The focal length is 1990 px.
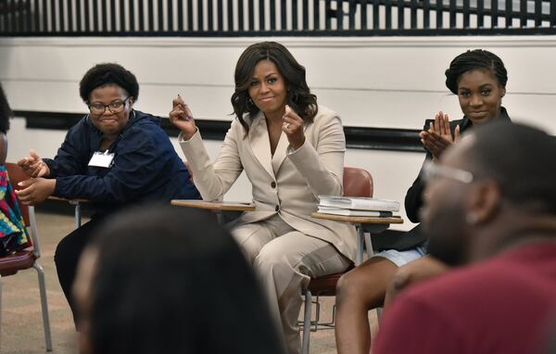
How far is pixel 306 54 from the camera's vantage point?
42.5 ft

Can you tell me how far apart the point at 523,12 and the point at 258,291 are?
30.6ft

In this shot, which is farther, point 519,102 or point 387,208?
point 519,102

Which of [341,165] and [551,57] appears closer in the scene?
[341,165]

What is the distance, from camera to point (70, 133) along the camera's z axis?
898 centimetres

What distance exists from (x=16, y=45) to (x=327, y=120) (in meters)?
8.70

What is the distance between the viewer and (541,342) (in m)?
2.44

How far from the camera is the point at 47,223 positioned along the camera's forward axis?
1558 centimetres

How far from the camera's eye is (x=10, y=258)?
8380mm

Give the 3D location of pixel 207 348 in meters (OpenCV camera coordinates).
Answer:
(-0.07, 0.17, 2.01)

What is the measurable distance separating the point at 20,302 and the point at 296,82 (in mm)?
3134

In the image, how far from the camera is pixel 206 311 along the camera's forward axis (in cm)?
202

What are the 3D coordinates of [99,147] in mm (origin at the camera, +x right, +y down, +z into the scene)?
(-794, -130, 8849)

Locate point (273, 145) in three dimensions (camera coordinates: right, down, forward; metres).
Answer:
(-0.02, -0.13, 8.33)

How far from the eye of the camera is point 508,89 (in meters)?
11.3

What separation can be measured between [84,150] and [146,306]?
696 centimetres

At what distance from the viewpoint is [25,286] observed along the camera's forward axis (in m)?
11.6

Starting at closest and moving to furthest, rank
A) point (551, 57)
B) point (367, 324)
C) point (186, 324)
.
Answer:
1. point (186, 324)
2. point (367, 324)
3. point (551, 57)

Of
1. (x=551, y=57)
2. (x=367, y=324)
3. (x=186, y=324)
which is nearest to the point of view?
(x=186, y=324)

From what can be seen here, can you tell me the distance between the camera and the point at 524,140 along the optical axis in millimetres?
2817

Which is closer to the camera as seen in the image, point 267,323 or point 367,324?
point 267,323

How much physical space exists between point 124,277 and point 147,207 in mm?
279

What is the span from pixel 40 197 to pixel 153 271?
6301 mm
